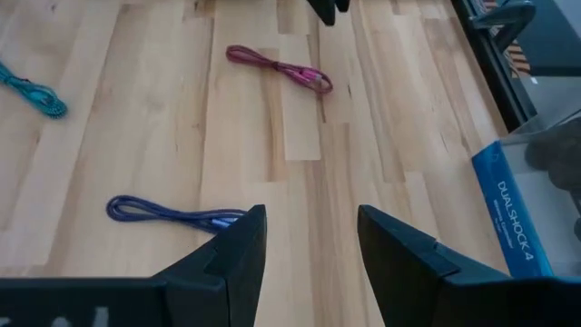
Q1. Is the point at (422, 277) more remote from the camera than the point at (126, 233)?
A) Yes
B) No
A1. B) No

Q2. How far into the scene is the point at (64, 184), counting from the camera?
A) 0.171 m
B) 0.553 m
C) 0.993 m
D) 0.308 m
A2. D) 0.308 m

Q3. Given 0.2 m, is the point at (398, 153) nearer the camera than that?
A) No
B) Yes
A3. A) No

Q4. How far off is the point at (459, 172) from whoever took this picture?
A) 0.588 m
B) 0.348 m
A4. B) 0.348 m

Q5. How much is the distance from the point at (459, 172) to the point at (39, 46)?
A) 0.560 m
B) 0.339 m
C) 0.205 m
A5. A) 0.560 m

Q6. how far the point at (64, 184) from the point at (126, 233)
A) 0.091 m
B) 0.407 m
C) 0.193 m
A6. A) 0.091 m

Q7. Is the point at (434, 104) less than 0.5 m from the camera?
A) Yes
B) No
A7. A) Yes

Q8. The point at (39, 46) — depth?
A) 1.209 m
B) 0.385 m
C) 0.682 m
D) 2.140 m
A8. B) 0.385 m

